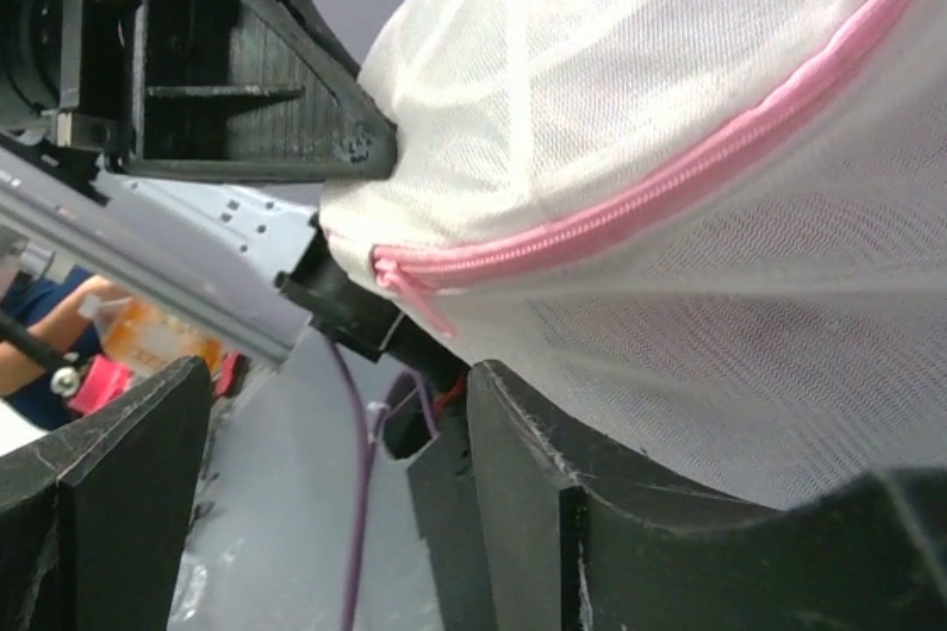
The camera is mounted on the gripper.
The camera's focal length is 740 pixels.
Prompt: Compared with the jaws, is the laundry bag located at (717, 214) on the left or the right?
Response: right

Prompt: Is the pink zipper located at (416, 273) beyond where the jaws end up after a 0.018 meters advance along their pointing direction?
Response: yes

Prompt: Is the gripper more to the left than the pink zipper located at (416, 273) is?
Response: yes

